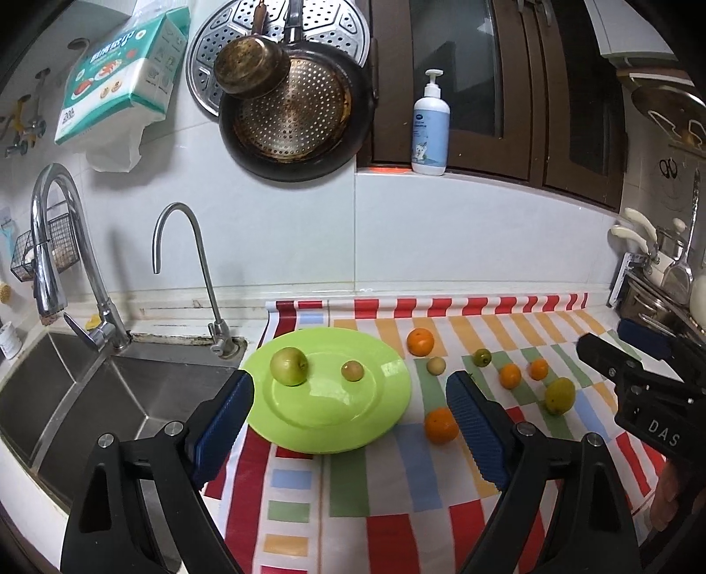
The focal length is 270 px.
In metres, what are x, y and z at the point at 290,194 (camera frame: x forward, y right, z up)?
(0.391, -0.092, 0.164)

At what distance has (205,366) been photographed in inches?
15.40

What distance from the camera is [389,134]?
407 millimetres

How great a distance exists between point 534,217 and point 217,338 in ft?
1.967

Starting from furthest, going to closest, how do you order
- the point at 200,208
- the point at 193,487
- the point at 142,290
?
1. the point at 142,290
2. the point at 200,208
3. the point at 193,487

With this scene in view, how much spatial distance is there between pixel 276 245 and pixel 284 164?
0.141 meters

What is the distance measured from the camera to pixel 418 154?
38.1 centimetres

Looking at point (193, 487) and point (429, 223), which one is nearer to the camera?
point (193, 487)

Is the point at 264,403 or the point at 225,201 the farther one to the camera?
the point at 225,201

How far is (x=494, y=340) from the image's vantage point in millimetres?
416

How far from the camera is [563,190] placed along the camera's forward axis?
0.440 metres

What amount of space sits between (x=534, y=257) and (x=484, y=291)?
5.37 inches

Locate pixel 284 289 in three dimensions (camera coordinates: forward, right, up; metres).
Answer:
(0.474, -0.117, 0.019)

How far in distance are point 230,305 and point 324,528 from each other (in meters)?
0.404

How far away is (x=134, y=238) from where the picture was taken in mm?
402

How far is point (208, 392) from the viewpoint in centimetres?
34.6

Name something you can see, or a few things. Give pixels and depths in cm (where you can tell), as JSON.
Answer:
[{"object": "lime-green plate", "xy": [327, 415], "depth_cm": 29.4}, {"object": "striped cloth", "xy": [397, 495], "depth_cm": 20.9}, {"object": "small brownish fruit", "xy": [352, 370], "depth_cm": 33.8}, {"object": "soap bottle", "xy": [430, 128], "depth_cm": 34.7}, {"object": "steel sink", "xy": [88, 389]}, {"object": "green apple", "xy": [289, 365], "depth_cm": 31.4}]

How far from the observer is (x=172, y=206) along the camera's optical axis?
0.787 feet
